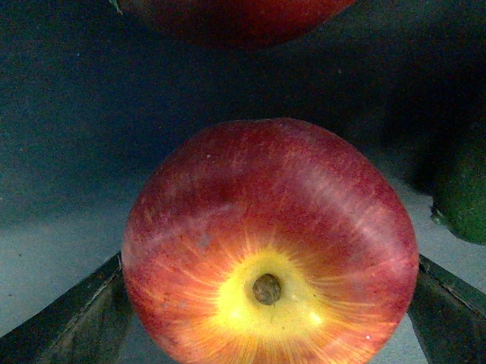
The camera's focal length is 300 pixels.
claw tip to the apple at [269, 249] distance	3.5cm
